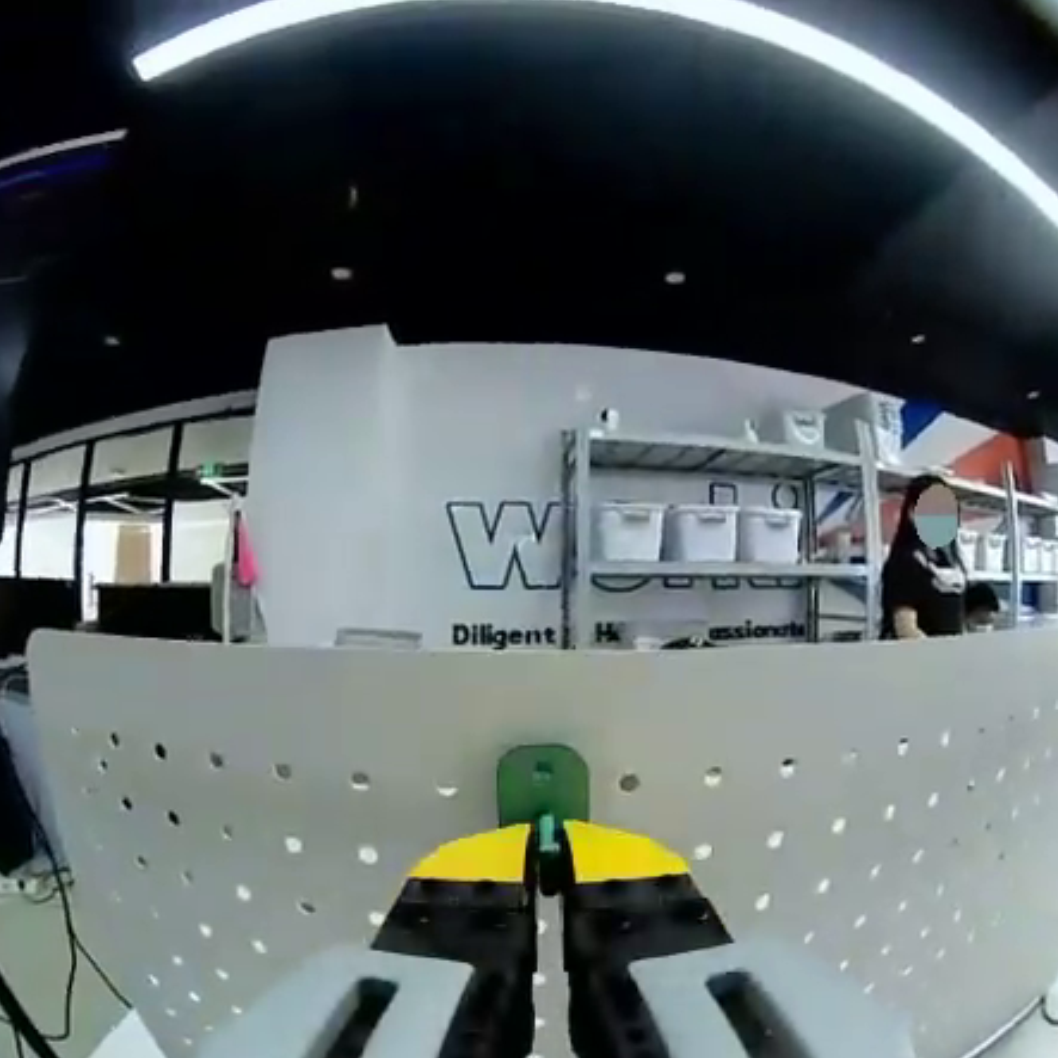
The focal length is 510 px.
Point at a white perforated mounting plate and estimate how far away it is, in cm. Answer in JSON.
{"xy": [822, 786], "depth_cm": 13.8}
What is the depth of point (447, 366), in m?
2.650
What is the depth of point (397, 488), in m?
2.602
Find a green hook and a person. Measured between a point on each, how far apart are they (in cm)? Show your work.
Green hook: at (543, 782), depth ≈ 12.6 cm
Person: at (937, 569), depth ≈ 129.5 cm
Offset in the image plane ≈ 132.3 cm
Depth offset = 129.5 - 12.6 = 116.9 cm
Distance = √(offset in the image plane² + depth offset²) = √(132.3² + 116.9²) = 176.5 cm
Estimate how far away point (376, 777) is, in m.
0.133
